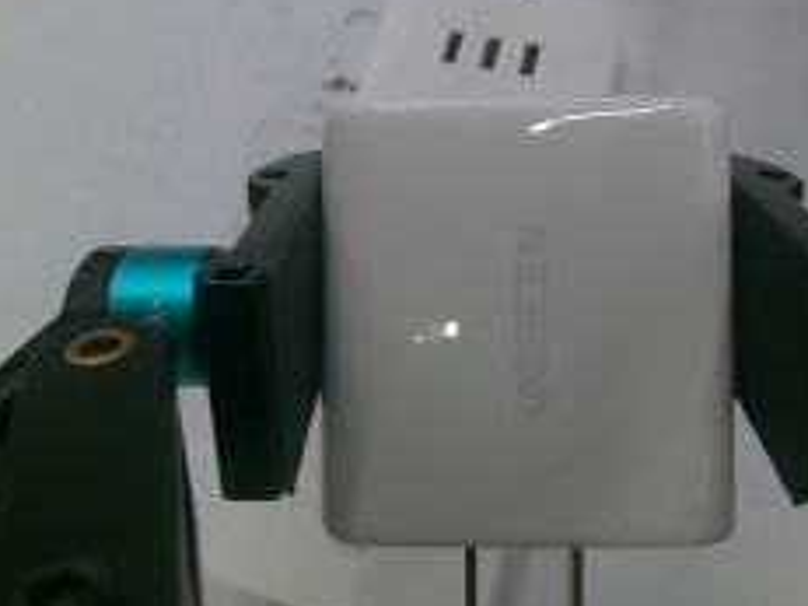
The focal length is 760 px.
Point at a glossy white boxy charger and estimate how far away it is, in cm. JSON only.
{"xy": [526, 218], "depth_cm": 9.2}
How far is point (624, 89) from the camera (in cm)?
28.7
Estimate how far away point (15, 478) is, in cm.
5.7
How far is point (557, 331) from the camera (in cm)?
9.1
